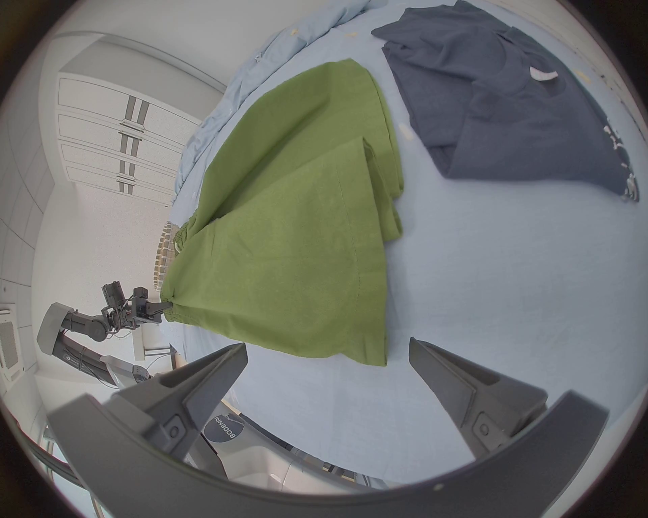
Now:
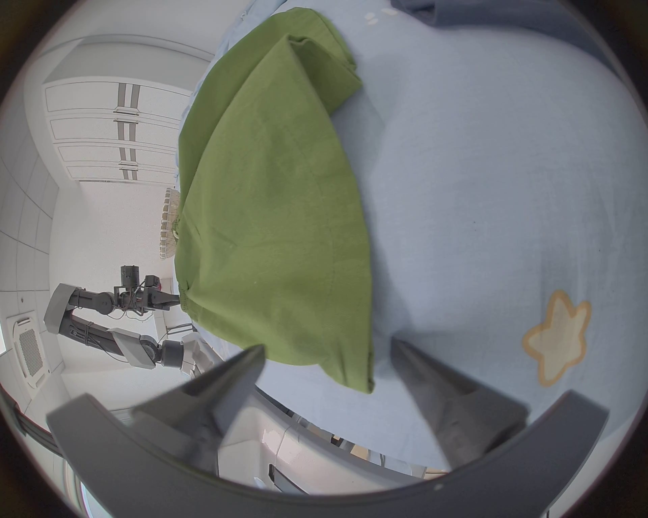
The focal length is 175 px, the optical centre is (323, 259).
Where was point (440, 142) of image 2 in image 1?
[416, 302]
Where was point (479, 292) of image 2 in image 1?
[424, 386]
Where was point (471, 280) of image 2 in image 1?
[420, 380]
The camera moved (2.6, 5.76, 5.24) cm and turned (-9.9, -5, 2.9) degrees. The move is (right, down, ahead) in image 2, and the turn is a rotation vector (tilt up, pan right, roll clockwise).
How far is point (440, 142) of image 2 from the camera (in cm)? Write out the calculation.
In image 1: (416, 302)
Lens distortion: too large to triangulate
Estimated depth: about 5.8 cm
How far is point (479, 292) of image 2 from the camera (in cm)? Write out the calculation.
In image 1: (424, 386)
Lens distortion: too large to triangulate
Estimated depth: about 5.2 cm
